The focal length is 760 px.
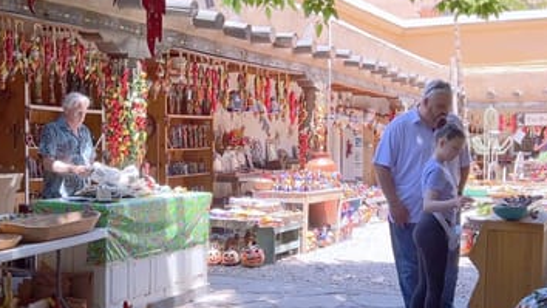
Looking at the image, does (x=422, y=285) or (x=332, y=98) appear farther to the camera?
(x=332, y=98)

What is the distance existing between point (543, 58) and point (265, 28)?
591 inches

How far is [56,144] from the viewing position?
589cm

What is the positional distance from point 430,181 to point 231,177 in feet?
26.0

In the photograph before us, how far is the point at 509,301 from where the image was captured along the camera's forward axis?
4.28m

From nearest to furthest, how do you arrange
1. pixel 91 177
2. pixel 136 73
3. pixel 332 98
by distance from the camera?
pixel 91 177
pixel 136 73
pixel 332 98

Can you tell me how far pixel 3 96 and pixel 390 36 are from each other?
52.0ft

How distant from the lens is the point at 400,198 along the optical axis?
517 centimetres

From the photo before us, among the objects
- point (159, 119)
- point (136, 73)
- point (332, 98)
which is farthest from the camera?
point (332, 98)

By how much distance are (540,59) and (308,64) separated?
1250 cm

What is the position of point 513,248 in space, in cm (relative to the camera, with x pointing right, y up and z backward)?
(133, -52, -427)

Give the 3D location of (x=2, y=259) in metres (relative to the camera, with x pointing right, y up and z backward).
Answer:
(-1.48, -0.57, -4.07)

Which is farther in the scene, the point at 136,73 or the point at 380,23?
the point at 380,23

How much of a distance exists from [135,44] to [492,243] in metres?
4.43

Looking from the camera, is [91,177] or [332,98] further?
[332,98]

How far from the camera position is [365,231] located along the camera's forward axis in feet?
39.3

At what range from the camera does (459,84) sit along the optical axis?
1408 centimetres

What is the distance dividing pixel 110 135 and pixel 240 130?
6.23 metres

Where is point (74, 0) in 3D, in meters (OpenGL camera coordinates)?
(-1.77, 1.36, -6.70)

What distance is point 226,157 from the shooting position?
1277cm

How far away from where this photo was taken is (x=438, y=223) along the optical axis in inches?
186

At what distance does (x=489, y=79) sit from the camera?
18.0m

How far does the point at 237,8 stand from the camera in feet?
20.9
